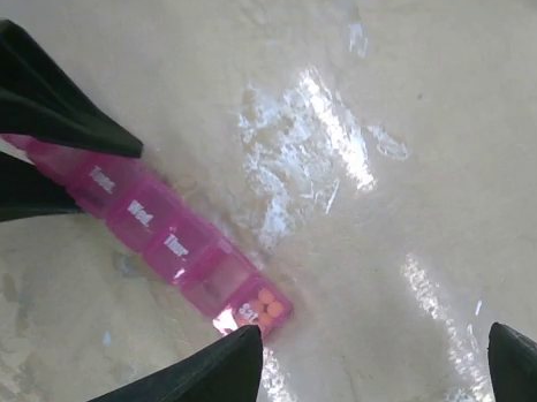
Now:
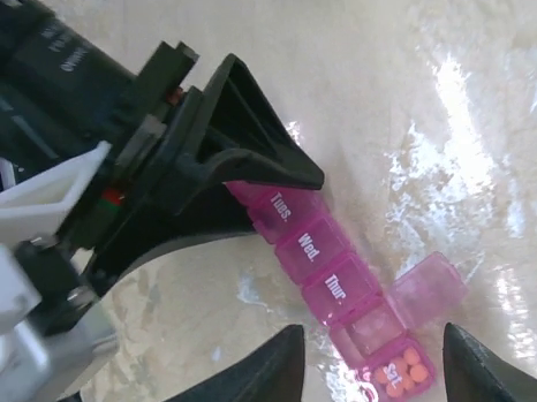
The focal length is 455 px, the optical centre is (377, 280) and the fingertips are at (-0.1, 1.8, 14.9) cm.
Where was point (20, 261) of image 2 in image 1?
out of view
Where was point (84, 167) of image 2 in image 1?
out of view
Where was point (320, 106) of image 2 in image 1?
[159, 81]
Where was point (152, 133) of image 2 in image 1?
out of view
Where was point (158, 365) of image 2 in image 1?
[44, 368]
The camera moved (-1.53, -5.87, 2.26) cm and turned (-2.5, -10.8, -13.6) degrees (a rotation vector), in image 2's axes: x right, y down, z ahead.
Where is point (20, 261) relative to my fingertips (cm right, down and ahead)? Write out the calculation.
In image 1: out of view, so can't triangulate
Depth ≈ 12.2 cm
Right of the camera = (x - centre x) * depth / focal length = (20 - 377) * 12.2 / 455 = -9.6 cm
Down from the camera = (y - centre y) * depth / focal length = (261 - 280) * 12.2 / 455 = -0.5 cm
Offset = (right, down, depth) - fingertips = (-9.6, -0.5, 12.2) - (-0.1, 1.8, 14.9) = (-9.5, -2.3, -2.7) cm
Between the fingers? no
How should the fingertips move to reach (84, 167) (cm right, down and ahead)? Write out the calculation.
In image 1: out of view, so can't triangulate
Depth ≈ 14.6 cm
Right of the camera = (x - centre x) * depth / focal length = (84 - 377) * 14.6 / 455 = -9.4 cm
Down from the camera = (y - centre y) * depth / focal length = (167 - 280) * 14.6 / 455 = -3.6 cm
Offset = (right, down, depth) - fingertips = (-9.4, -3.6, 14.6) - (-0.1, 1.8, 14.9) = (-9.3, -5.4, -0.3) cm
Between the fingers? no
